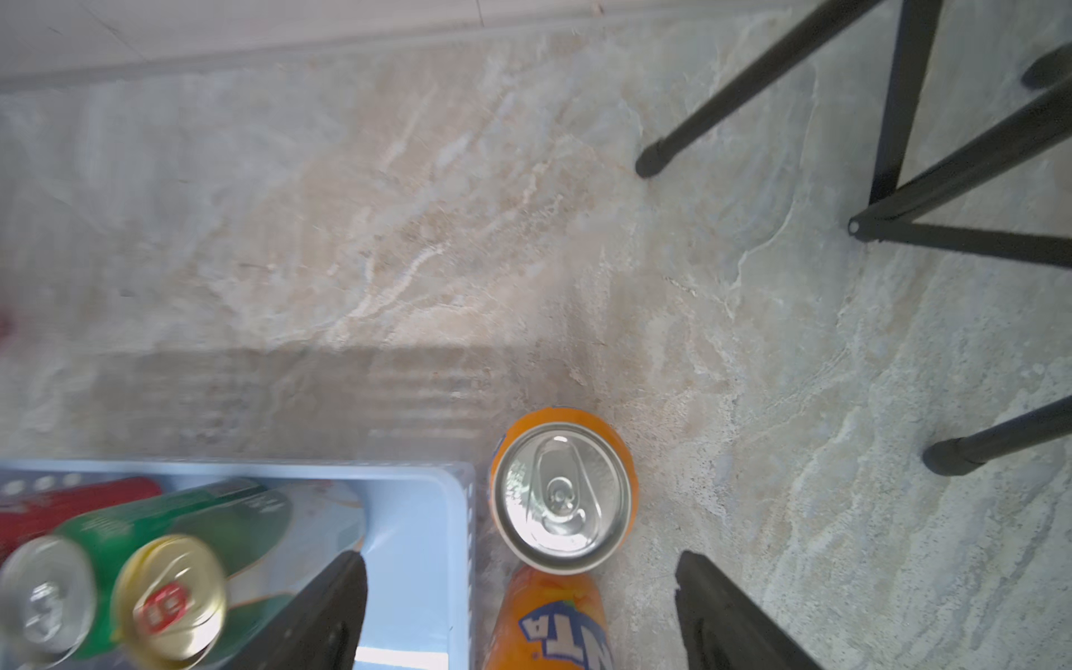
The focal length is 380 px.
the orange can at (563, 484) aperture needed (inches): 2
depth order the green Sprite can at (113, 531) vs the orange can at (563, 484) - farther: green Sprite can
